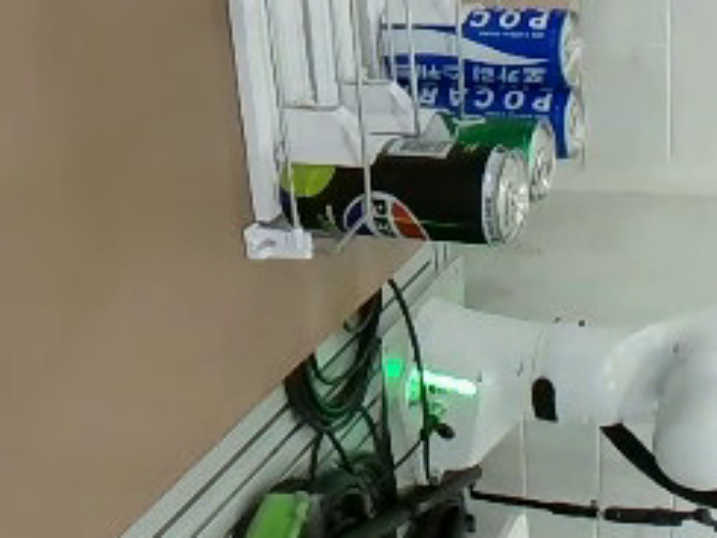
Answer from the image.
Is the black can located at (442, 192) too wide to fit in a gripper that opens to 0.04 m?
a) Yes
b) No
a
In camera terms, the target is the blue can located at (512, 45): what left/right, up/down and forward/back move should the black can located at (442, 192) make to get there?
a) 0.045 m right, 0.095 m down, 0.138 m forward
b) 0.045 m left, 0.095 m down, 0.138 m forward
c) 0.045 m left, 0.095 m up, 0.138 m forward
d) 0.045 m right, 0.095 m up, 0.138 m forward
d
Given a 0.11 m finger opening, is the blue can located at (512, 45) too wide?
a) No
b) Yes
a
